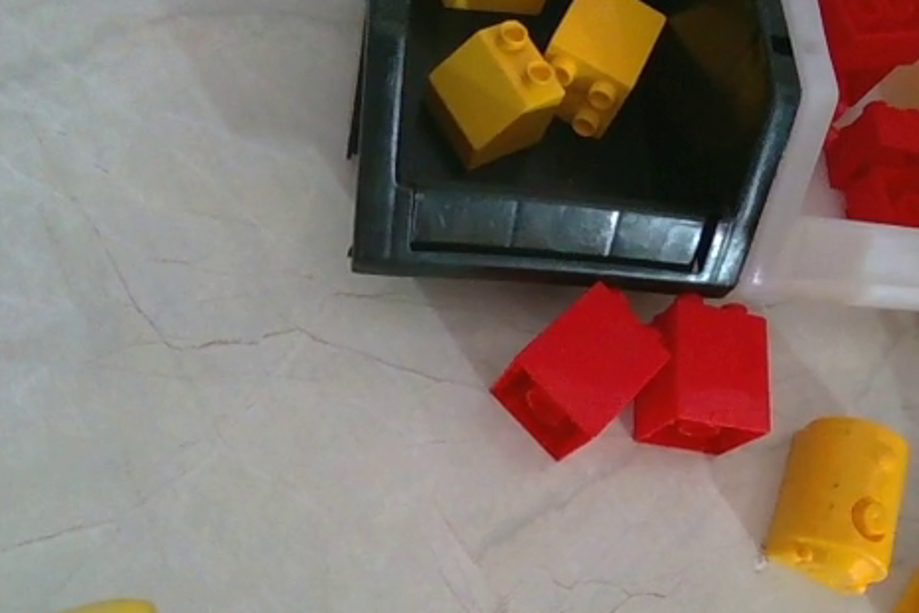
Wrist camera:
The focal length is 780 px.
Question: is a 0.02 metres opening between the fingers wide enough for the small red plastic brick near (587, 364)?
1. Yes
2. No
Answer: 2. No

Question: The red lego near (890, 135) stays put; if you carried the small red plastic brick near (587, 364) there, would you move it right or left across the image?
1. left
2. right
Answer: 2. right

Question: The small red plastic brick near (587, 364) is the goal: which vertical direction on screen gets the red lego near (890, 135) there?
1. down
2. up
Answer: 1. down

